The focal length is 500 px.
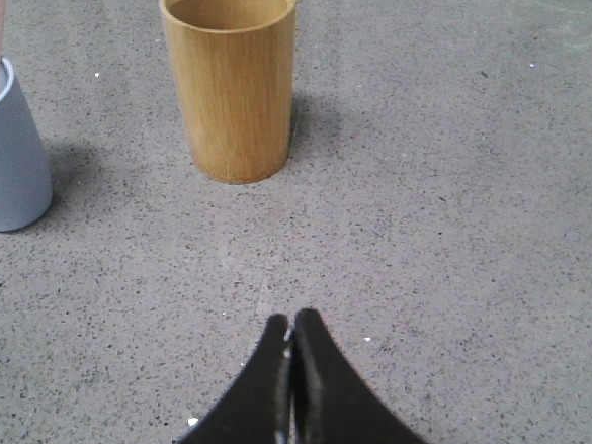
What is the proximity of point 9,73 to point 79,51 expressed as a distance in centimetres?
20.5

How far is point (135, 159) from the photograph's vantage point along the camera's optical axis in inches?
15.51

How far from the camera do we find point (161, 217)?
1.178 feet

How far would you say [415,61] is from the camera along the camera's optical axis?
493 millimetres

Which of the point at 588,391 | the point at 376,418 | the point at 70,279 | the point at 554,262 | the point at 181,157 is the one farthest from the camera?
the point at 181,157

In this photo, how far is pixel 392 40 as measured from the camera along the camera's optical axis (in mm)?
512

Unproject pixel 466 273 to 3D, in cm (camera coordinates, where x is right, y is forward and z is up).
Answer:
(11.6, 34.2, -3.5)

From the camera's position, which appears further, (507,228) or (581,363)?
(507,228)

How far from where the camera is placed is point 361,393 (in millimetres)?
79

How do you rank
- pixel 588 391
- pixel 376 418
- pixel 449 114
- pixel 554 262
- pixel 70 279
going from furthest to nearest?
pixel 449 114 → pixel 554 262 → pixel 70 279 → pixel 588 391 → pixel 376 418

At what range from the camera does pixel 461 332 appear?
0.32 meters

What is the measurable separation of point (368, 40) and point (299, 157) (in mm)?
185

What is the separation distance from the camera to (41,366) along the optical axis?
11.41 inches

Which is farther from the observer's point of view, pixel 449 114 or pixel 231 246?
pixel 449 114

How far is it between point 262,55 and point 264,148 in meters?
0.08

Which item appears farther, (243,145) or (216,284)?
(243,145)

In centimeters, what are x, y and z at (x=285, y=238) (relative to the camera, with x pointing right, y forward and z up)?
(-0.7, 35.3, -1.1)

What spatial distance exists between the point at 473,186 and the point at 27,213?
0.33 m

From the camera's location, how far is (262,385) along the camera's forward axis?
82mm

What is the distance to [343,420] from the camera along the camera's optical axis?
7.2 centimetres

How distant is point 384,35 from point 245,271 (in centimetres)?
31.8

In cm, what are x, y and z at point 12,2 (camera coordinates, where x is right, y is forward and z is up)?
(-30.0, 52.6, 23.3)

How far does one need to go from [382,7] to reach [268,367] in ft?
1.78
